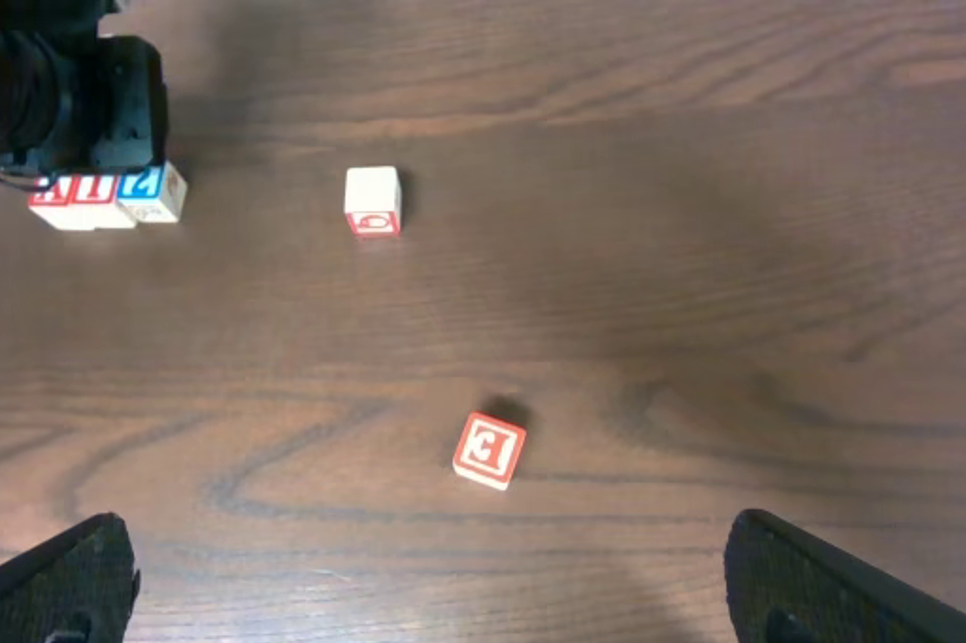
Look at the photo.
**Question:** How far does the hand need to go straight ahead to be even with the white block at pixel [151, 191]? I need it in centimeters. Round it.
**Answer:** Along the gripper's pointing direction, the white block at pixel [151, 191] lies ahead of the fingertips by 31 cm.

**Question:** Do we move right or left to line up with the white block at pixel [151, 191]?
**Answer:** Measured against the claw, the white block at pixel [151, 191] lies left.

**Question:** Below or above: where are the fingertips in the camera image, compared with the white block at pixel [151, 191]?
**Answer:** In the camera image, the fingertips are below the white block at pixel [151, 191].

